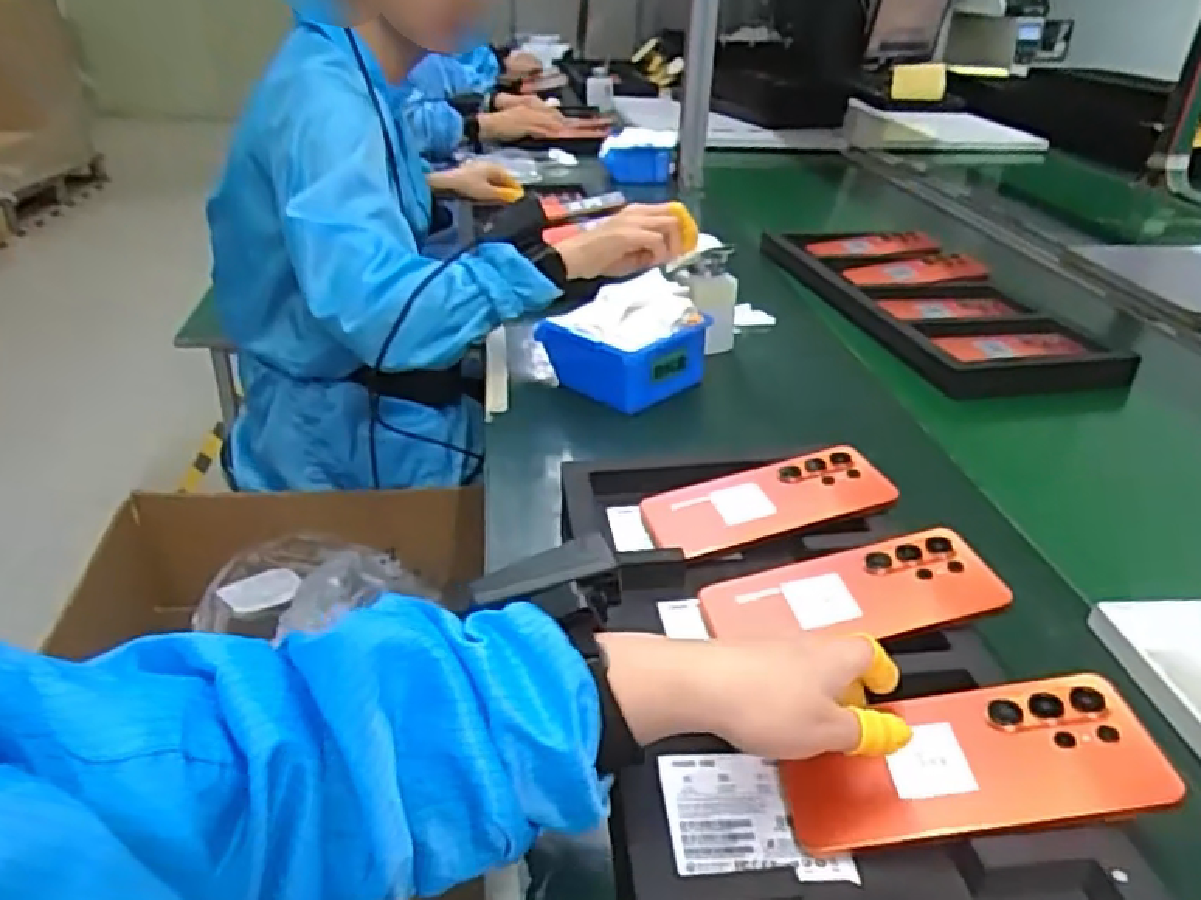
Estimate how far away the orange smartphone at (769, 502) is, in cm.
63.0
